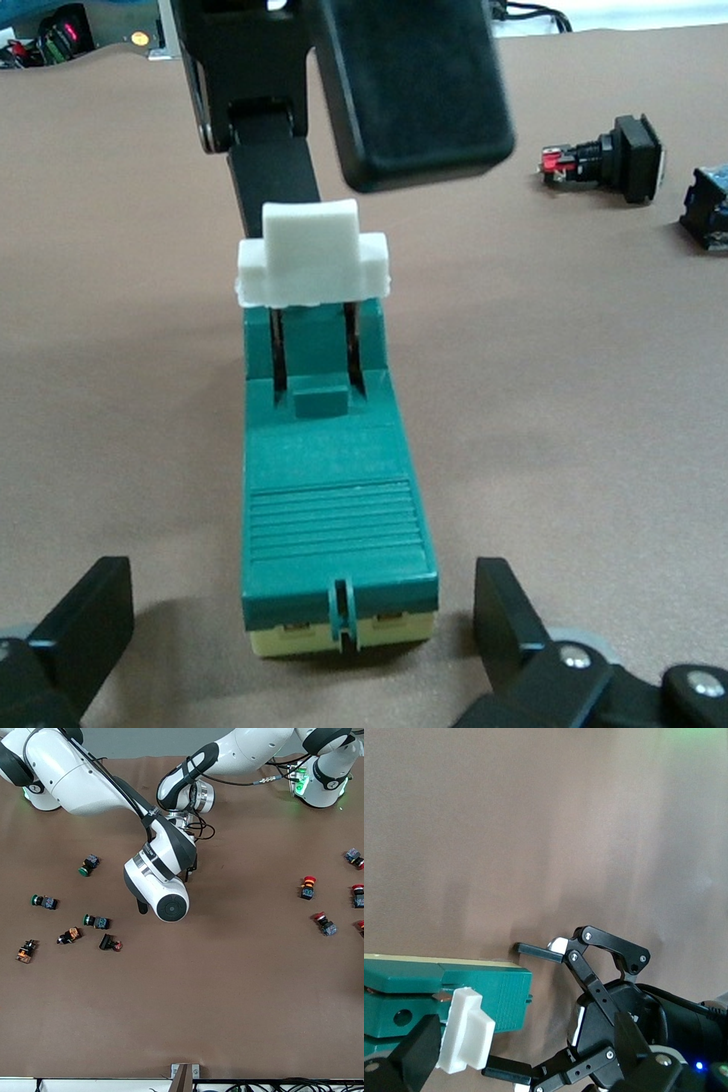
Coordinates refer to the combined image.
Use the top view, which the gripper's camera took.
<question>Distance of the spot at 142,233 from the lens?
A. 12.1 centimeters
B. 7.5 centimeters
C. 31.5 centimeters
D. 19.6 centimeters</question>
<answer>C</answer>
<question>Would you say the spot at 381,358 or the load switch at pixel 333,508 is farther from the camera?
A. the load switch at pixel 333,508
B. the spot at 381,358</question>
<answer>B</answer>
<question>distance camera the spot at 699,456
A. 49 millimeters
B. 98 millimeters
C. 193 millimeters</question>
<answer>C</answer>
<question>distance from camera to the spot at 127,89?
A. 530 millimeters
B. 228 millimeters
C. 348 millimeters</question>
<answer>A</answer>
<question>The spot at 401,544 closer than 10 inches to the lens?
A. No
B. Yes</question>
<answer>B</answer>
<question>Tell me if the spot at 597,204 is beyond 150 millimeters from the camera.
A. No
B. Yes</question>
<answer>B</answer>
